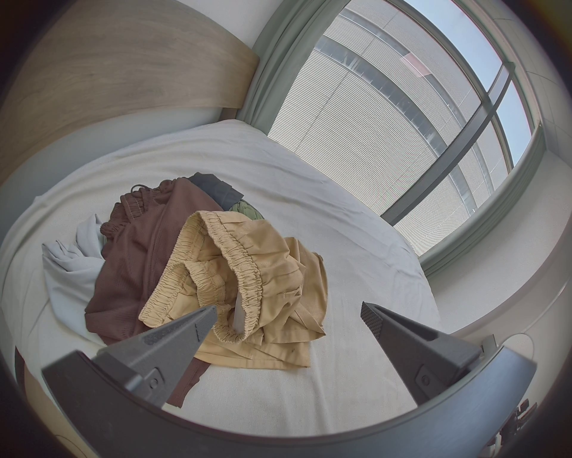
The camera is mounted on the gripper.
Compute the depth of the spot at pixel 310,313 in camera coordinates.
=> roughly 284 mm
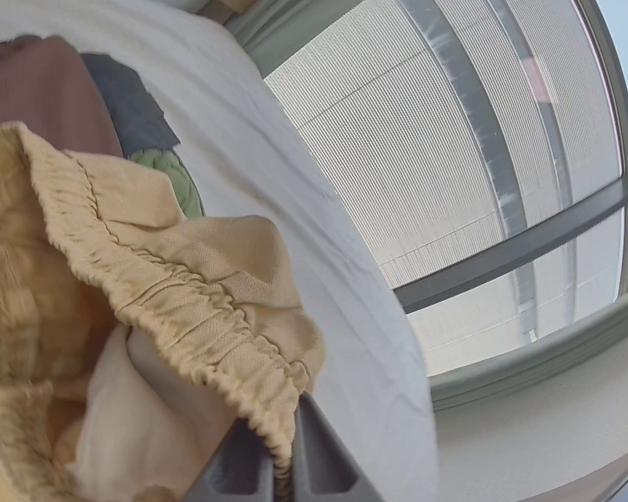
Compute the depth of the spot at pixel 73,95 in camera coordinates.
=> roughly 133 mm
